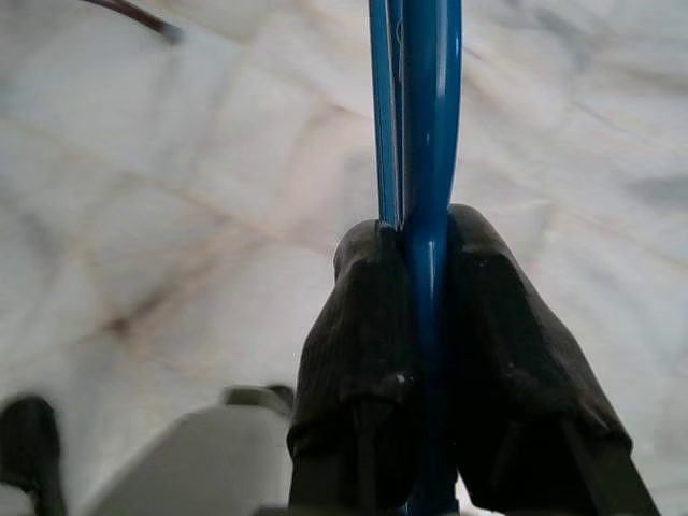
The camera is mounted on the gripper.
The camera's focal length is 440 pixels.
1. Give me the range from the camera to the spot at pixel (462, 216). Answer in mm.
78mm
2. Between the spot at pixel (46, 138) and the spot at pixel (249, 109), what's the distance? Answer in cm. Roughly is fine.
38cm
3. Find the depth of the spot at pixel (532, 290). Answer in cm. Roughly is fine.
6cm
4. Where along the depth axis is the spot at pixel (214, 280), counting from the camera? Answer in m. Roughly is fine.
0.66m
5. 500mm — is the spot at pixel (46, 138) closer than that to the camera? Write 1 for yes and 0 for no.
0
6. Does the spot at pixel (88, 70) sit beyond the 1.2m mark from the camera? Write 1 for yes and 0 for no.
0
